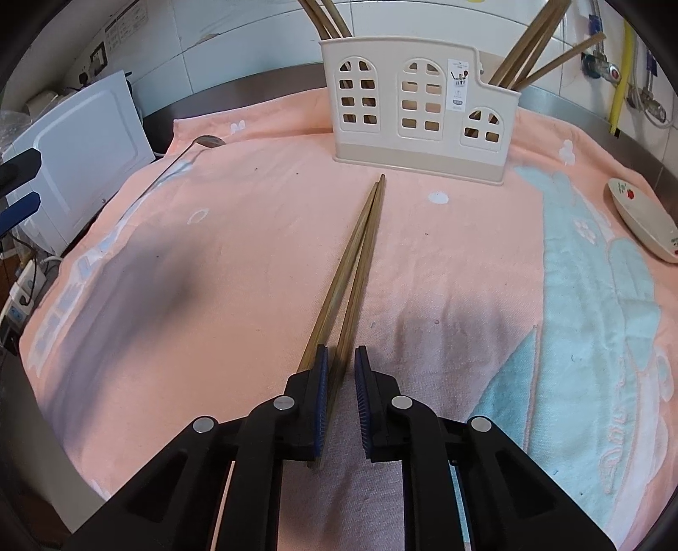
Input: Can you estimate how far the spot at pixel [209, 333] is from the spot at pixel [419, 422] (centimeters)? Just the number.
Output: 13.0
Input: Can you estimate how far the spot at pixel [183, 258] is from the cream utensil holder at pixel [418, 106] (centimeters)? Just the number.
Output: 24.9
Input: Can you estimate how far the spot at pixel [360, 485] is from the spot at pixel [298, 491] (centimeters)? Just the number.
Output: 2.7
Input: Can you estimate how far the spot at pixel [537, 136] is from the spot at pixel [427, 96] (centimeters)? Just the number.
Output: 23.4
